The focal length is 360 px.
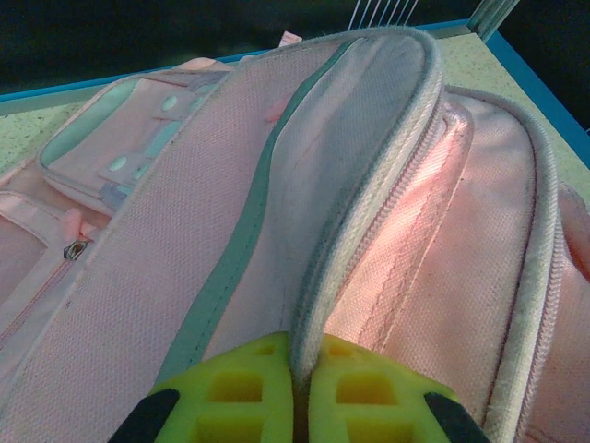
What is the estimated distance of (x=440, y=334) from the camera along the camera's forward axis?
0.10 meters

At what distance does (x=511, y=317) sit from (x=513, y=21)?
685 mm

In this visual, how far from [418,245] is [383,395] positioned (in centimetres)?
4.8

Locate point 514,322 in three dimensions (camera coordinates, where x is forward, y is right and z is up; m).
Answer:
(0.090, 0.056, -0.026)

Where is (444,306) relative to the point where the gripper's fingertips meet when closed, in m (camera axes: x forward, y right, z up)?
(0.006, 0.040, 0.010)

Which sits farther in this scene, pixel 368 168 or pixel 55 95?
pixel 55 95

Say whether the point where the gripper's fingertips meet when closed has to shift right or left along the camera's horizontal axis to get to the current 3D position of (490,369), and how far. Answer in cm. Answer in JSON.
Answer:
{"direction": "right", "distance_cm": 4.7}

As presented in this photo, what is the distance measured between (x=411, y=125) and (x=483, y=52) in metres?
0.60

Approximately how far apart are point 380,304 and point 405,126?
47 mm

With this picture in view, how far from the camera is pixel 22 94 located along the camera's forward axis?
1.215 ft

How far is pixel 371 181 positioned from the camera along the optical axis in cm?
8.7

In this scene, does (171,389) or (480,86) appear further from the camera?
(480,86)

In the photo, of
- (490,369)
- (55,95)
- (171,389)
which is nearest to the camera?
(171,389)

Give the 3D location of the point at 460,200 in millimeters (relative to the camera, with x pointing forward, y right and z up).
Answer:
(111, 52, 6)

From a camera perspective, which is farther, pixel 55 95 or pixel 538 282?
pixel 55 95

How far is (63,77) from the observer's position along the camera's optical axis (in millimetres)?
384

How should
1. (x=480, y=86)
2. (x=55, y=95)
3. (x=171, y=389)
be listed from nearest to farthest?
(x=171, y=389) < (x=55, y=95) < (x=480, y=86)

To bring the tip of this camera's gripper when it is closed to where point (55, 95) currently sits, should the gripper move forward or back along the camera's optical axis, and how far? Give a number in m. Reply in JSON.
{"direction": "forward", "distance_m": 0.280}

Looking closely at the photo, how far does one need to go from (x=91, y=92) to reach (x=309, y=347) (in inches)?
16.28

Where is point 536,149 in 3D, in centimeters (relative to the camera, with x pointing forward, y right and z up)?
(11.6, 7.9, 2.4)

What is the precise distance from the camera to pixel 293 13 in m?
0.45

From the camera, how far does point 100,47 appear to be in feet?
1.23

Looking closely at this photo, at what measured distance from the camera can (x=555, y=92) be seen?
1.873ft

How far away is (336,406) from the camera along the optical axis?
5.9 centimetres

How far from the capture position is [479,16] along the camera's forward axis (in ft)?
1.98

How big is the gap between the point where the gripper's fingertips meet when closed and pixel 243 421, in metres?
0.04
